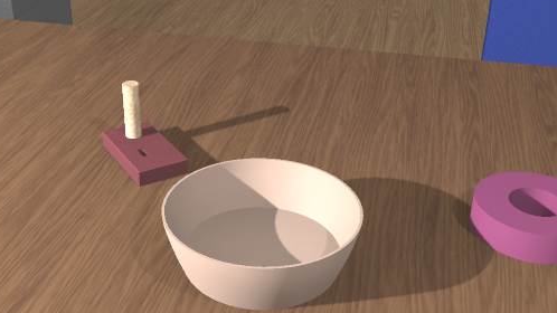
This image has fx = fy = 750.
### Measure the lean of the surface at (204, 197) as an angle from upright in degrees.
Approximately 18°.

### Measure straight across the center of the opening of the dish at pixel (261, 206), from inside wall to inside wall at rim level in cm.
Approximately 10.7 centimetres.

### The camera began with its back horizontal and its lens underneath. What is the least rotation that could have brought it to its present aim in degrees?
Approximately 61°.

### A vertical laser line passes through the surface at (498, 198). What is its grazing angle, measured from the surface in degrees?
Approximately 90°.

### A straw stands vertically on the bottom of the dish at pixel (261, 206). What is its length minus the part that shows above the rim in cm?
Approximately 2.9 centimetres.

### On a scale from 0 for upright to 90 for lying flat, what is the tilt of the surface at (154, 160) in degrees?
Approximately 90°.

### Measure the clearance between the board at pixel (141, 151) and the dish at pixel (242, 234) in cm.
Approximately 5.6 centimetres.

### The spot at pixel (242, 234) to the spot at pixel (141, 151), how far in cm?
Approximately 11.7 centimetres.

